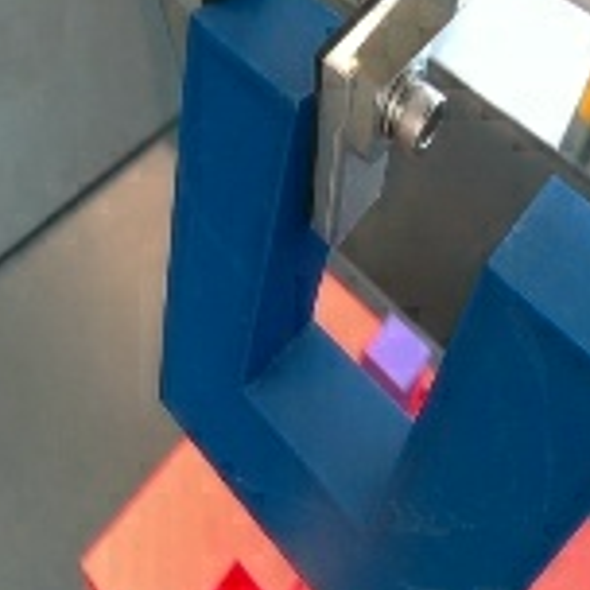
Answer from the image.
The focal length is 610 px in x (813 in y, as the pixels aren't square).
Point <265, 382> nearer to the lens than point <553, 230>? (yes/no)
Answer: no
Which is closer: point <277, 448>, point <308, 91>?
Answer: Point <308, 91> is closest.
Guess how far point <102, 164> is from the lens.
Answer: Somewhere near 54.7 centimetres.
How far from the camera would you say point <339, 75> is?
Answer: 11.1 centimetres or so.
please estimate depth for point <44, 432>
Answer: That's 43.0 centimetres.
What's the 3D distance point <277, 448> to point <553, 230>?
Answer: That's roughly 7.9 centimetres.
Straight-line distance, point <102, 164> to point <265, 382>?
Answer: I'd say 43.3 centimetres.
